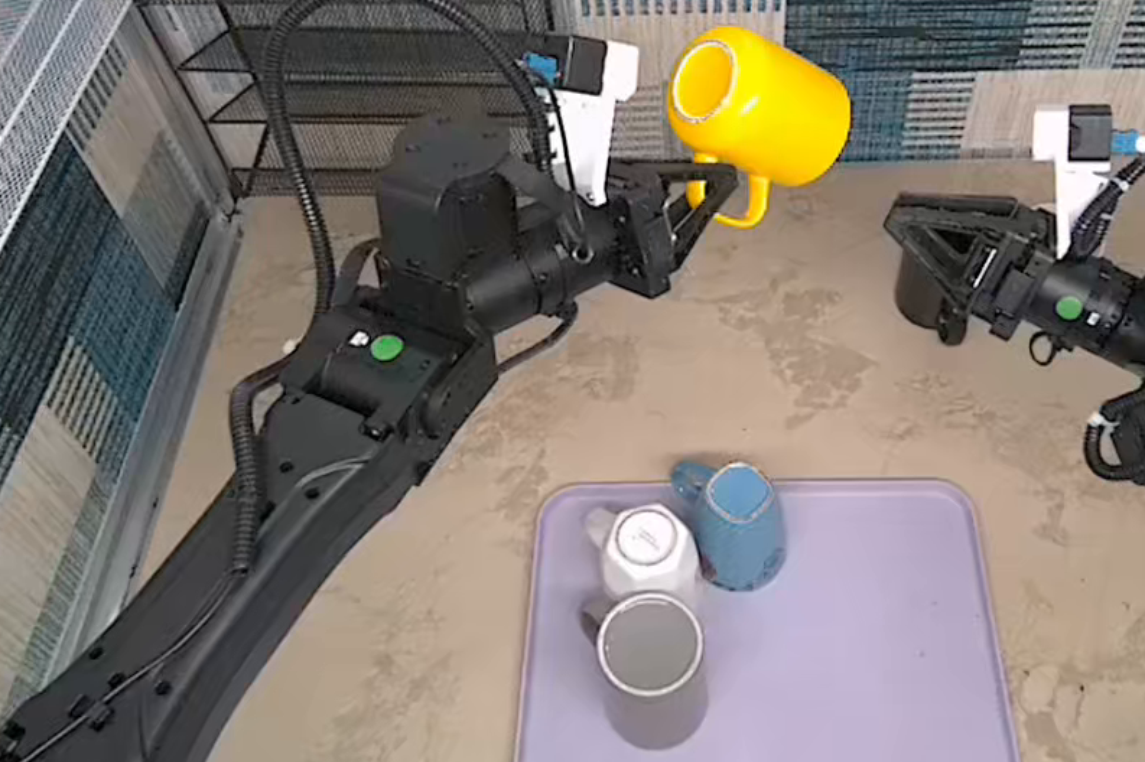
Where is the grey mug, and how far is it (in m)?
(649, 645), 0.780 m
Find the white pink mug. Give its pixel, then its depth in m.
(649, 546), 0.832 m
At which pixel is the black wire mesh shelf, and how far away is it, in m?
(295, 15), 0.539 m
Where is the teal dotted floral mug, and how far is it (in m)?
(735, 511), 0.853 m
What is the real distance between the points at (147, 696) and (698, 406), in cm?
65.7
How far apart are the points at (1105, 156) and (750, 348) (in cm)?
49.0
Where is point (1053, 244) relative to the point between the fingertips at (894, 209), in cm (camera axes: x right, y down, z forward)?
8.9, 2.4, -4.9
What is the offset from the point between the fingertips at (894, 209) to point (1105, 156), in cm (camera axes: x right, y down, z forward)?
11.8, -2.9, -5.9
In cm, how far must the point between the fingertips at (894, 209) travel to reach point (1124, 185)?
14.2
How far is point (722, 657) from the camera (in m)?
0.91
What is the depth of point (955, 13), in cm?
112.8
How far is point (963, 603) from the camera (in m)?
0.92
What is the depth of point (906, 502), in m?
0.96
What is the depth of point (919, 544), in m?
0.94
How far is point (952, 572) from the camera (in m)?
0.93
